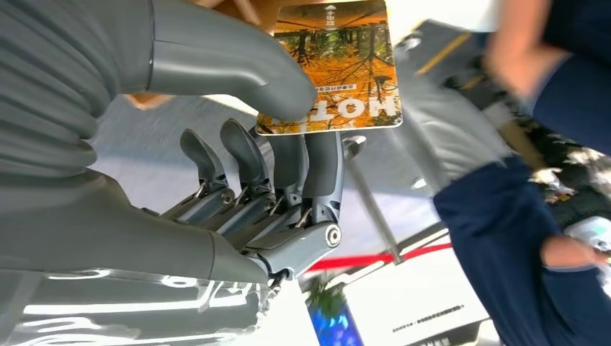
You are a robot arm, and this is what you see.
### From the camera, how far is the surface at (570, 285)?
68.5 cm

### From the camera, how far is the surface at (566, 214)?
111.3 cm

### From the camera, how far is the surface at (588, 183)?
113.6 cm

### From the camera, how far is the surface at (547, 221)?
79.8 cm

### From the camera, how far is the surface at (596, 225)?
104.4 cm

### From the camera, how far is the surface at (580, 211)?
109.6 cm

